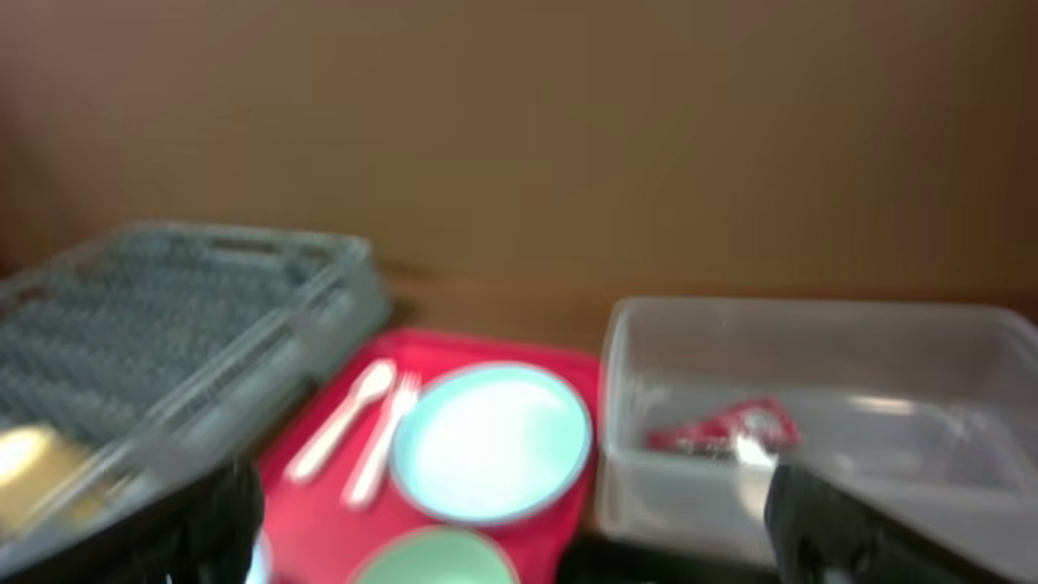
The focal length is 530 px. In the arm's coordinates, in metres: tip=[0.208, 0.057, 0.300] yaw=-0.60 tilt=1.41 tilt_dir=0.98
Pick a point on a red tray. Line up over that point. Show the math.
Red tray: at (326, 537)
Where the gripper would land: below the picture
Offset right in the picture ≈ -0.195 m
Offset up in the picture ≈ 0.190 m
Picture right, in the arm's axes = (cos(yaw), sin(yaw)) = (cos(-0.60), sin(-0.60)) = (0.825, -0.565)
Picture up, in the arm's axes = (-sin(yaw), cos(yaw)) = (0.565, 0.825)
Move = offset right × picture right + offset up × picture up = -0.195 × (0.825, -0.565) + 0.190 × (0.565, 0.825) = (-0.054, 0.267) m
Target = tip + move = (0.208, 0.057) + (-0.054, 0.267) = (0.154, 0.324) m
Distance to move = √((-0.054)² + 0.267²) = 0.272 m
Lined up before moving (within 0.02 m)? 0.272 ≥ 0.02, so no
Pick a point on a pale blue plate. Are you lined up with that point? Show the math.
Pale blue plate: at (492, 443)
Where the gripper would land: below the picture
Offset right in the picture ≈ -0.057 m
Offset up in the picture ≈ 0.273 m
Picture right, in the arm's axes = (cos(yaw), sin(yaw)) = (cos(-0.60), sin(-0.60)) = (0.825, -0.565)
Picture up, in the arm's axes = (-sin(yaw), cos(yaw)) = (0.565, 0.825)
Move = offset right × picture right + offset up × picture up = -0.057 × (0.825, -0.565) + 0.273 × (0.565, 0.825) = (0.107, 0.257) m
Target = tip + move = (0.208, 0.057) + (0.107, 0.257) = (0.315, 0.314) m
Distance to move = √(0.107² + 0.257²) = 0.278 m
Lined up (within 0.02 m)? 0.278 ≥ 0.02, so no
